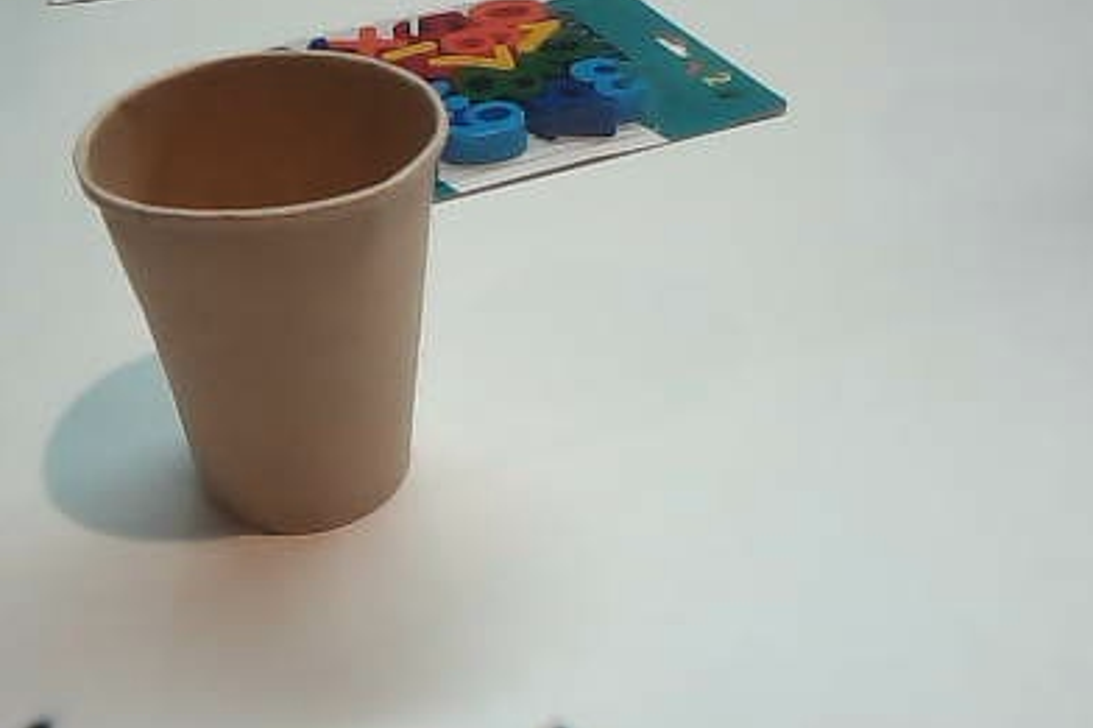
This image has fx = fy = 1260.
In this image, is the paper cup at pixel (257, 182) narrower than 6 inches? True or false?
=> true
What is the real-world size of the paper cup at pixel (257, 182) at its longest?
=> In the real world, the longest dimension of the paper cup at pixel (257, 182) is about 4 inches.
